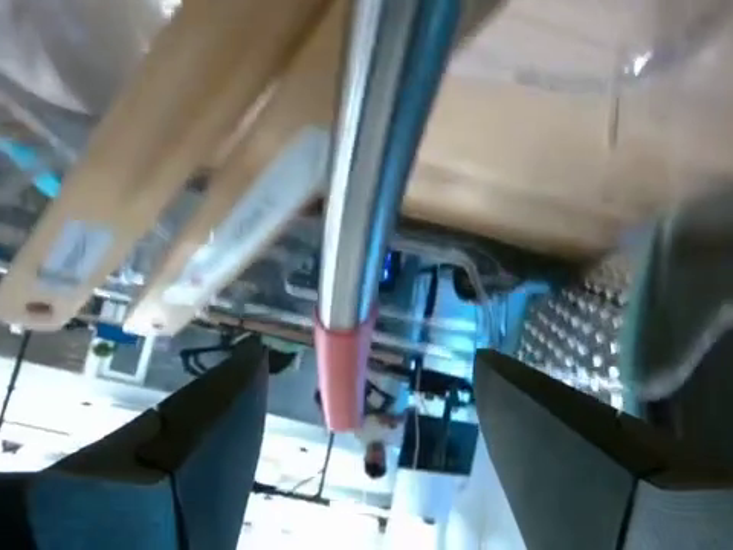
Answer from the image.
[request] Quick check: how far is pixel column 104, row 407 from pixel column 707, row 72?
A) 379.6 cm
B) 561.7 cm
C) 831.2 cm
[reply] A
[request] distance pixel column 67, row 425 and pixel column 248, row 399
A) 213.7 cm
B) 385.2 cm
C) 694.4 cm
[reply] B
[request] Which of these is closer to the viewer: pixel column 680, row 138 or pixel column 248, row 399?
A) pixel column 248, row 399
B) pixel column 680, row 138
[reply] A
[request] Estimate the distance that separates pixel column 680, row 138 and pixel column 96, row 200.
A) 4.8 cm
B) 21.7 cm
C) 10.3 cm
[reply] B
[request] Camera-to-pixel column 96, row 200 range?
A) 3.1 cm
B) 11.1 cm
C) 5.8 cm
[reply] B
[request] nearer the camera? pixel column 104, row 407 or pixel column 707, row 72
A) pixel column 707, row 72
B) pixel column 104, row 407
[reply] A
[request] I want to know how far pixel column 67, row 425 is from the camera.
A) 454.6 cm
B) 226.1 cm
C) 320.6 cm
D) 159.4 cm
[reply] C
